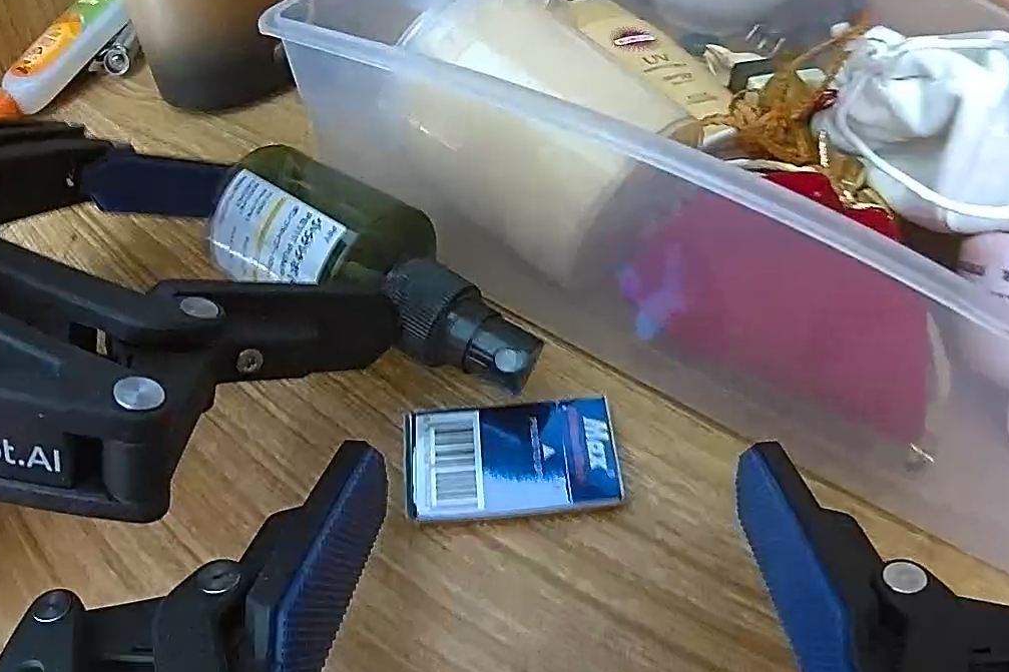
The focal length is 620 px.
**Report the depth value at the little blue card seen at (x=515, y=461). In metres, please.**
Its depth is about 0.135 m.

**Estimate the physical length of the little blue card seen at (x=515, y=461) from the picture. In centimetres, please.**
Best guess, 4.8 cm.

